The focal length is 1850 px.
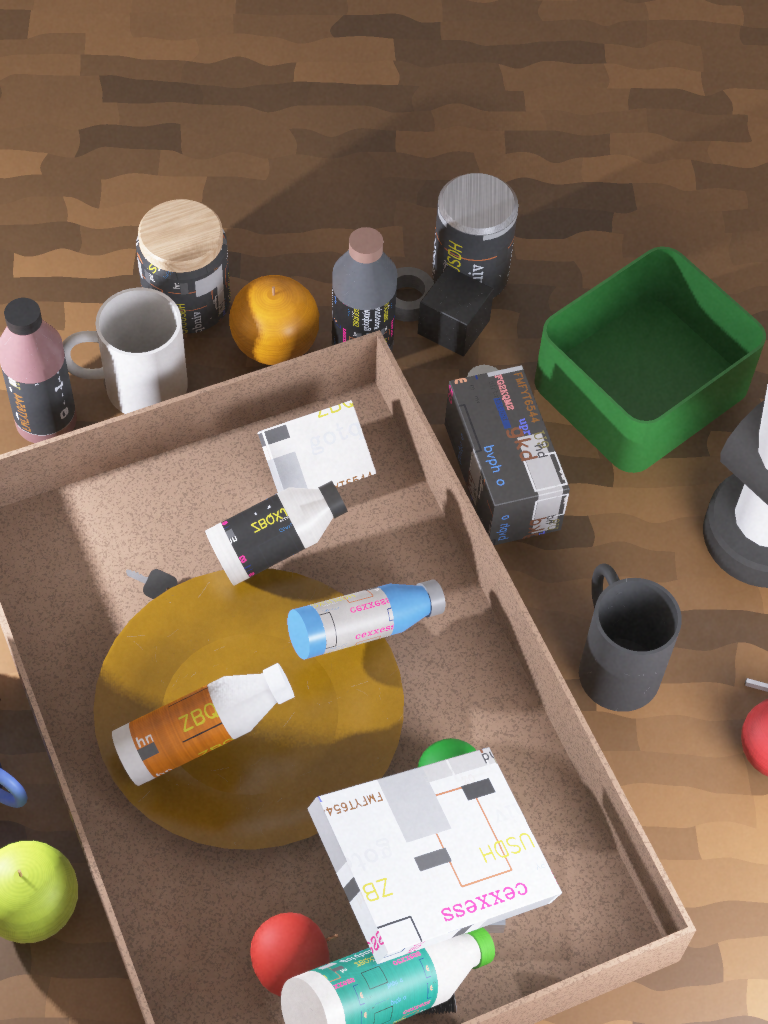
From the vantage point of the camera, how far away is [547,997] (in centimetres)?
136.7

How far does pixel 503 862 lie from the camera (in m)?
1.40

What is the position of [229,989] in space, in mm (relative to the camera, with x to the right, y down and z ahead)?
(-119, 367, 1424)

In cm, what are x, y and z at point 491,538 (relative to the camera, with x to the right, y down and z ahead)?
(9.4, 2.3, 162.6)

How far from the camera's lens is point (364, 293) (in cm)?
163.9

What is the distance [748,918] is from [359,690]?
36.3 centimetres

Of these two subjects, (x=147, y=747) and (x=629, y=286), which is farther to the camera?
(x=629, y=286)

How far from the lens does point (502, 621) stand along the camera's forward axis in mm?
1586

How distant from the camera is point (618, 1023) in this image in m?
1.42

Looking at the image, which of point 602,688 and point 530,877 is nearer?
point 530,877

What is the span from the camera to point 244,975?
1.43 metres

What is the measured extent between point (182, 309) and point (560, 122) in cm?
46.5

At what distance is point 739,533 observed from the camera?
1612 millimetres

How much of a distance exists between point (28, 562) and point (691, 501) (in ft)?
1.94

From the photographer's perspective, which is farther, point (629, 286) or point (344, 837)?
point (629, 286)

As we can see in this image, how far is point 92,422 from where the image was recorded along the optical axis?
1693 millimetres

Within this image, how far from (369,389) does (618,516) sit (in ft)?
0.85
